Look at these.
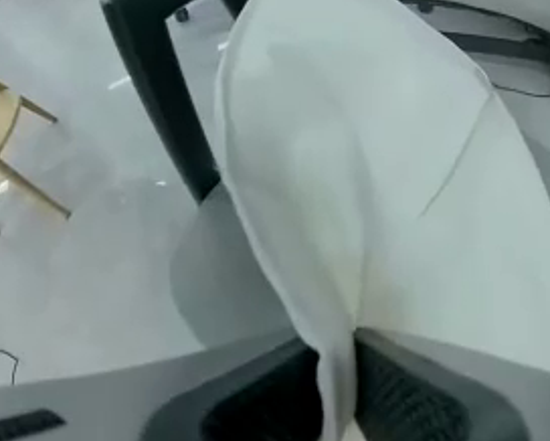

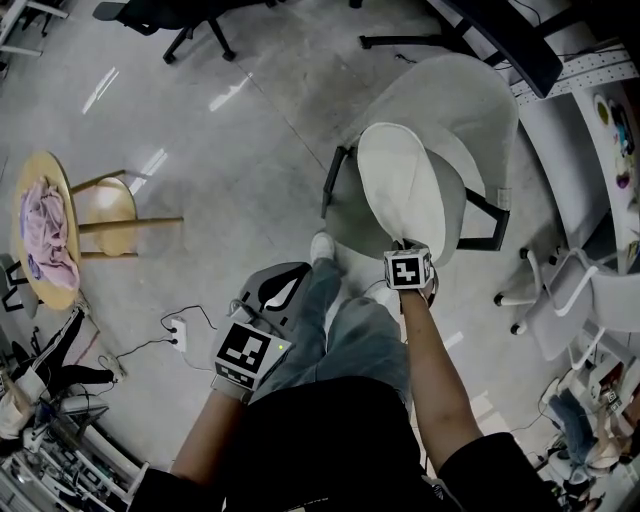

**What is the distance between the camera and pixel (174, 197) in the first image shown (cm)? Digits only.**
91.0

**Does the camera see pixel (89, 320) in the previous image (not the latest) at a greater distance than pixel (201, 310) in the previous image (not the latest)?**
yes

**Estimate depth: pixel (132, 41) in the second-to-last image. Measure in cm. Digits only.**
18.2

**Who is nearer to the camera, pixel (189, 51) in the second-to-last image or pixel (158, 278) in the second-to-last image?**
pixel (158, 278) in the second-to-last image

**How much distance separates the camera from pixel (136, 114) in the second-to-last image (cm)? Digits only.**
107.4

